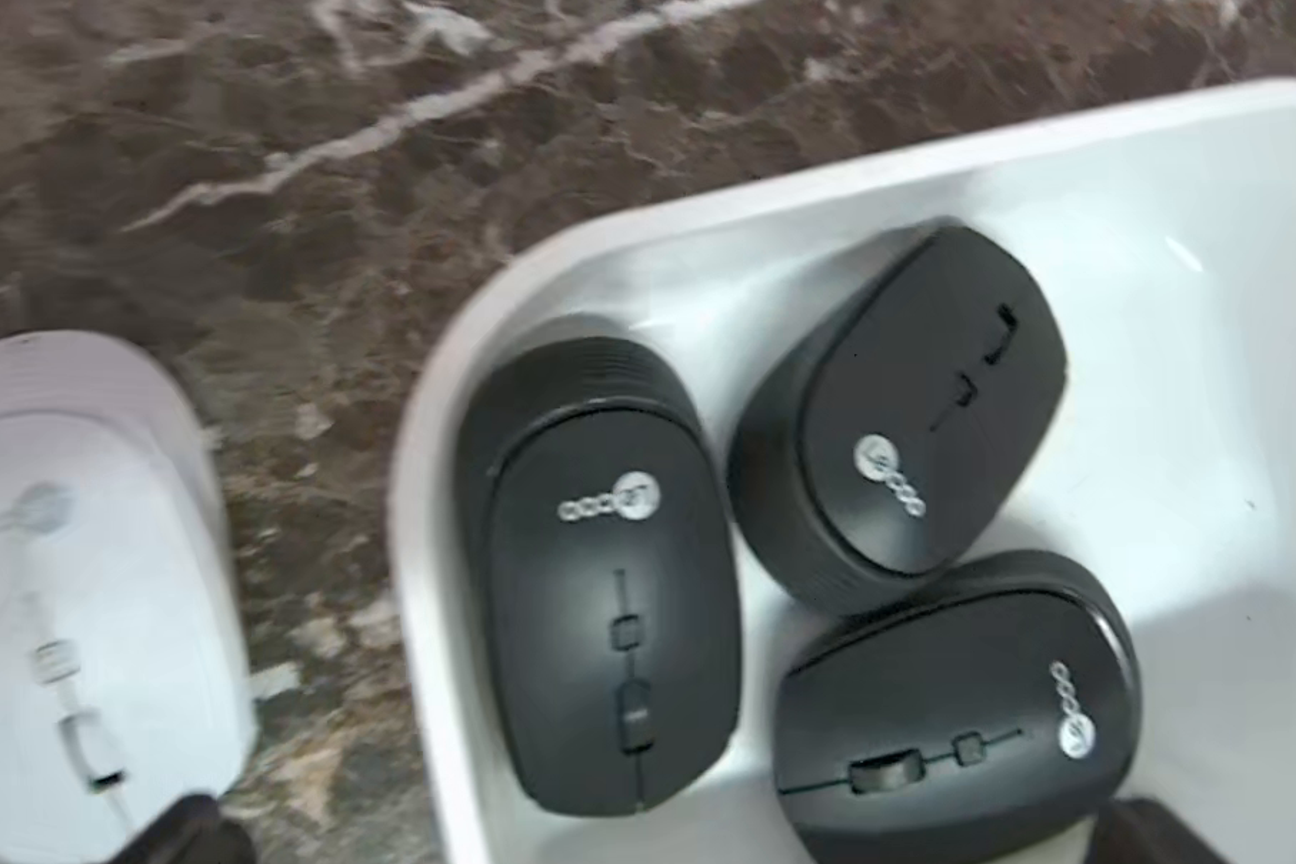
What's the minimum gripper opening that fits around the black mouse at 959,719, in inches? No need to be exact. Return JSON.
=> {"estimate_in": 2}
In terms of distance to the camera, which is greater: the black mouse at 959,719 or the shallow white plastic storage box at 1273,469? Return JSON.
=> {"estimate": "shallow white plastic storage box"}
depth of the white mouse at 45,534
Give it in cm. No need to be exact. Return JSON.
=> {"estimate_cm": 18}
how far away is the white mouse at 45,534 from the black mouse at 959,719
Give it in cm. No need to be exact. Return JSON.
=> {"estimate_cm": 19}
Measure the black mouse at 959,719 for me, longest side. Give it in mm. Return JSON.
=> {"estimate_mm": 89}
